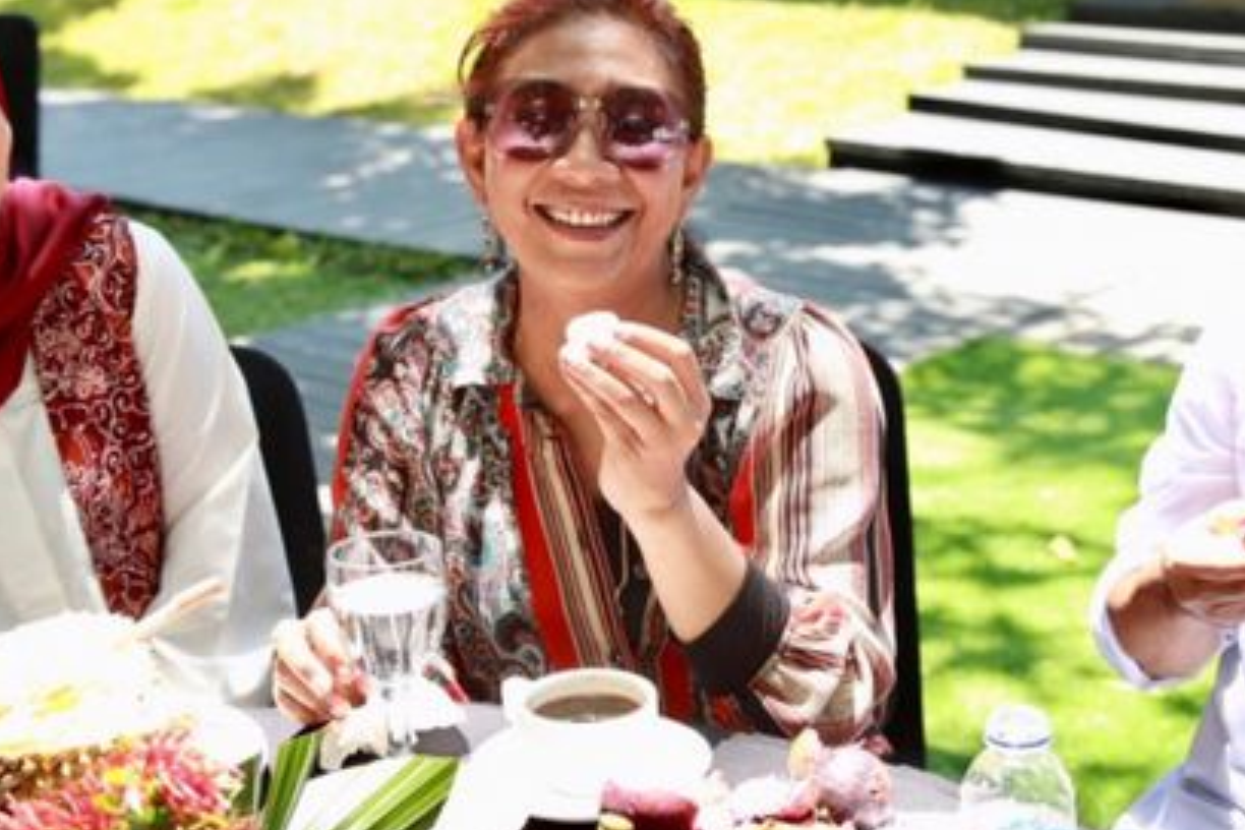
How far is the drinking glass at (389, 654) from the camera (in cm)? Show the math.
Edges: (379, 530), (404, 753)
Physical span ≈ 21.9 cm
Span in pixels = √((404 − 379)² + (753 − 530)²) = 224 px
Focal length ≈ 1980 px
Distance = focal length × physical span ÷ span in pixels = 1980 × 21.9 ÷ 224 = 193.6 cm
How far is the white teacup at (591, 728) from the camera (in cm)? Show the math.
Edges: (504, 714), (660, 714)
Physical span ≈ 15.9 cm
Span in pixels = 660 − 504 = 156 px
Distance = focal length × physical span ÷ span in pixels = 1980 × 15.9 ÷ 156 = 201.8 cm
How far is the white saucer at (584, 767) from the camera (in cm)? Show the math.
Edges: (472, 760), (710, 746)
Physical span ≈ 23.7 cm
Span in pixels = √((710 − 472)² + (760 − 746)²) = 238 px
Distance = focal length × physical span ÷ span in pixels = 1980 × 23.7 ÷ 238 = 197.2 cm
